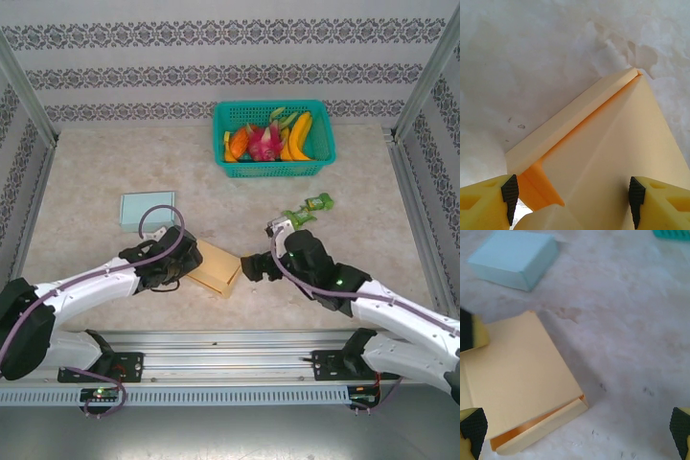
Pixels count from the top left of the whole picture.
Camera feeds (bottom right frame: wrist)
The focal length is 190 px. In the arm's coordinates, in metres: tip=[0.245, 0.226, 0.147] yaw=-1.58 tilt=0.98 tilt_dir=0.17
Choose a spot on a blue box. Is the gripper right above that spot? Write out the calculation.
Blue box: pixel (514, 257)
Going straight down, the gripper lands at: (611, 435)
Error right in the picture ~ -0.141 m
Error up in the picture ~ 0.287 m
Picture right, in the arm's axes = (cos(yaw), sin(yaw)) = (cos(-1.58), sin(-1.58)) = (-0.009, -1.000)
Picture up, in the arm's axes = (-sin(yaw), cos(yaw)) = (1.000, -0.009)
Move = error right * picture right + error up * picture up = -0.141 * (-0.009, -1.000) + 0.287 * (1.000, -0.009) = (0.288, 0.138) m
Goal = tip + move = (0.245, 0.226) + (0.288, 0.138) = (0.533, 0.364) m
Distance to move = sqrt(0.288**2 + 0.138**2) = 0.319 m
Lined up (within 0.02 m)? 0.319 >= 0.02, so no
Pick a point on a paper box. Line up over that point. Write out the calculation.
Paper box: pixel (519, 377)
Going straight down, the gripper lands at: (611, 435)
Error right in the picture ~ -0.083 m
Error up in the picture ~ 0.053 m
Picture right, in the arm's axes = (cos(yaw), sin(yaw)) = (cos(-1.58), sin(-1.58)) = (-0.009, -1.000)
Picture up, in the arm's axes = (-sin(yaw), cos(yaw)) = (1.000, -0.009)
Move = error right * picture right + error up * picture up = -0.083 * (-0.009, -1.000) + 0.053 * (1.000, -0.009) = (0.054, 0.083) m
Goal = tip + move = (0.245, 0.226) + (0.054, 0.083) = (0.299, 0.309) m
Distance to move = sqrt(0.054**2 + 0.083**2) = 0.099 m
Lined up already (within 0.02 m)? 0.099 >= 0.02, so no
